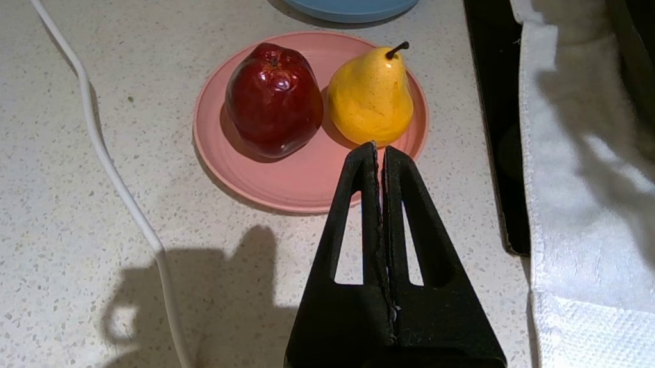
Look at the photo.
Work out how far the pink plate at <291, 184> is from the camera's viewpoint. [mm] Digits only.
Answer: 338
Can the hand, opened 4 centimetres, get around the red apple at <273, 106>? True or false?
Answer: false
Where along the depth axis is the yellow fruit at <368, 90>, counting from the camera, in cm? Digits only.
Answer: 31
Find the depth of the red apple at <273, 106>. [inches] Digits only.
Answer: 11
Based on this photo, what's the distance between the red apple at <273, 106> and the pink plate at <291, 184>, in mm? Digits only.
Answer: 72
